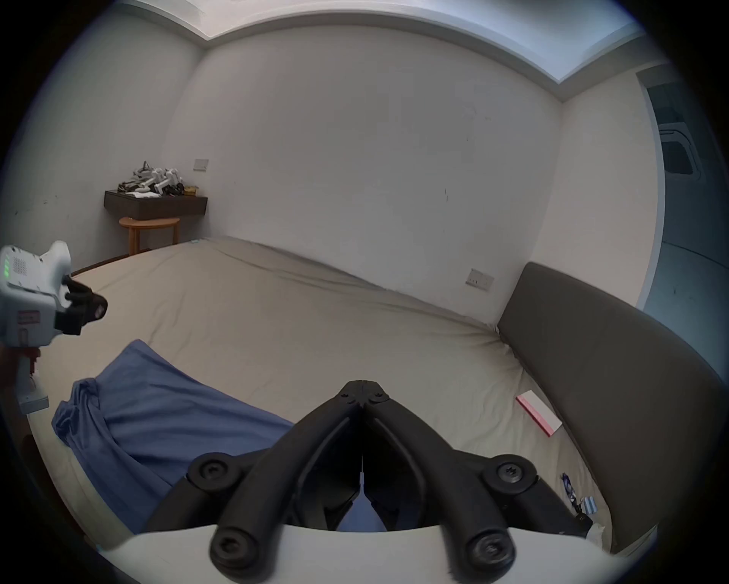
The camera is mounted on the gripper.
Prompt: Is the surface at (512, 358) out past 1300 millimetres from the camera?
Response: no

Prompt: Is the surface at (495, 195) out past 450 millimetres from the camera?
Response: yes

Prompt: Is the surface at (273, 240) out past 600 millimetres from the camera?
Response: yes

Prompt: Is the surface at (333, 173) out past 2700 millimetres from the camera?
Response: no

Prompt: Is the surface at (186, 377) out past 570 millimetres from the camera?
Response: no

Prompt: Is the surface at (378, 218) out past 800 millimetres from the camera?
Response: yes

